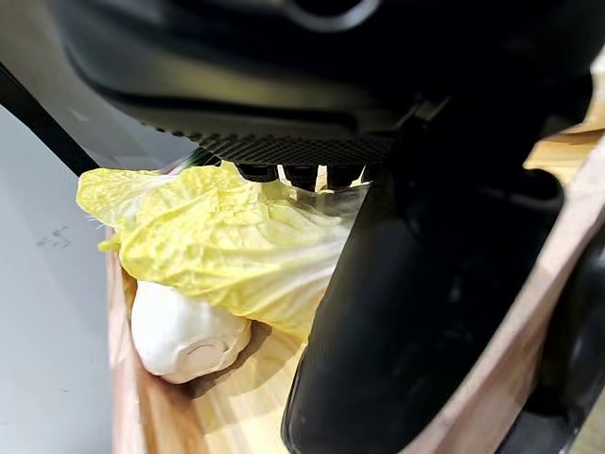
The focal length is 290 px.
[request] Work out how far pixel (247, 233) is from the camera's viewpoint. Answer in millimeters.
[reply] 146 mm
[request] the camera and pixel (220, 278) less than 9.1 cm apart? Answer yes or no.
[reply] no
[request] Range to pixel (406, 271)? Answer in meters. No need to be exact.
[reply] 0.06 m
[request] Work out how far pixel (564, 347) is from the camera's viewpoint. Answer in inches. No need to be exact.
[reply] 4 in
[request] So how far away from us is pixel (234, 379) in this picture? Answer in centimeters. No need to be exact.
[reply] 17 cm
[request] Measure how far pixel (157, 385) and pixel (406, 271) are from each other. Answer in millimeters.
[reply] 150 mm
